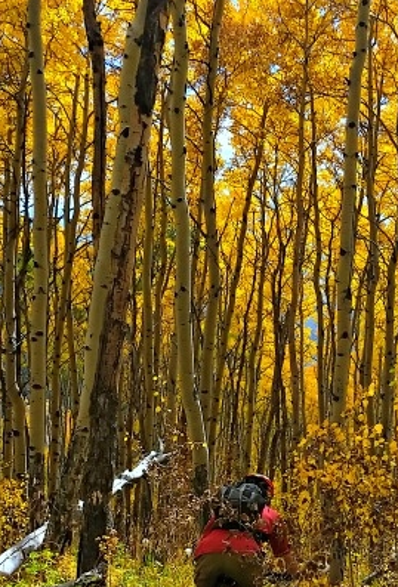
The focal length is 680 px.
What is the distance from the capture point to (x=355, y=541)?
3.66 meters

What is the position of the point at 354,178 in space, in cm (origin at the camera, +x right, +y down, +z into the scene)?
(119, -87, 524)

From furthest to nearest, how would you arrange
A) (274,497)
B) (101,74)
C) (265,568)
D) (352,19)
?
(352,19), (101,74), (274,497), (265,568)

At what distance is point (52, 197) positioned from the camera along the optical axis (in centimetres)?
1208

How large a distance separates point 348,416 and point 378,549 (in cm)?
117

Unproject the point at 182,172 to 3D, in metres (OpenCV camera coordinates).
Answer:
(-0.12, -1.00, 5.97)

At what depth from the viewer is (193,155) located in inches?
521

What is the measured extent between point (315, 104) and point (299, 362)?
6.19m

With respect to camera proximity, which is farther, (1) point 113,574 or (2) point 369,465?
(1) point 113,574

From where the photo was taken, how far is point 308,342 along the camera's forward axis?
797 inches

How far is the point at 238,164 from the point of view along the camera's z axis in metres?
13.0

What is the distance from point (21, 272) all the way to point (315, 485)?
26.0ft

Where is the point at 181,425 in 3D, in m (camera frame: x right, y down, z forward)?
(-0.20, 1.54, 7.90)

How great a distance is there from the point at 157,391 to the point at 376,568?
7.99 m

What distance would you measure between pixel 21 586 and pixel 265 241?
10651mm

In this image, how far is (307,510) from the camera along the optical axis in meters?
3.66

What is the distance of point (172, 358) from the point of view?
11417mm

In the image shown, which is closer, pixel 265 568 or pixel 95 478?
pixel 265 568

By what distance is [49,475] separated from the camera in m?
12.4

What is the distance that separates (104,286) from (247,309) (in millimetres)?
11107

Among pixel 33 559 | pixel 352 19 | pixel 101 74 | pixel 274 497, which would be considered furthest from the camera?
pixel 352 19

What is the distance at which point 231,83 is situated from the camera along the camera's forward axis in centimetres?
1082

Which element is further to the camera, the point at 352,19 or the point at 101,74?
the point at 352,19
